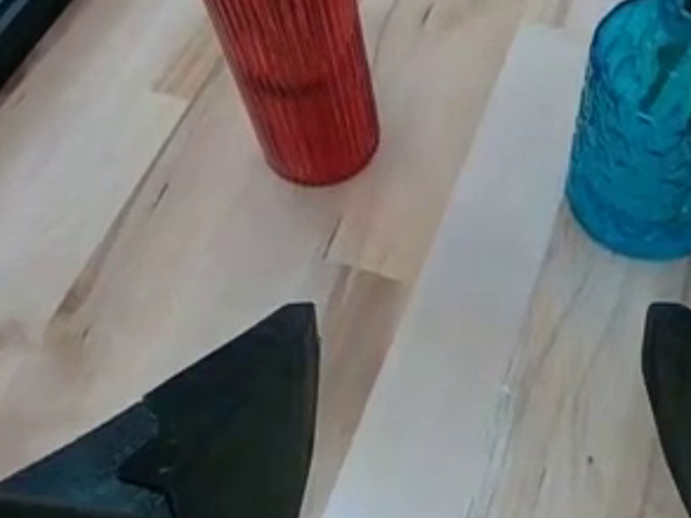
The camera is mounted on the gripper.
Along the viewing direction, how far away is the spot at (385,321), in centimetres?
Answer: 29.3cm.
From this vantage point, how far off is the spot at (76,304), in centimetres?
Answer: 31.8cm.
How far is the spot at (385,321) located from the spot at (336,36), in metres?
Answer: 0.107m.
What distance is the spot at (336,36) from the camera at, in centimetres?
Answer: 26.7cm.
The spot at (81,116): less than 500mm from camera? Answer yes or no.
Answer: Yes.
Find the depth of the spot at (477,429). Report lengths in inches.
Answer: 10.6in.
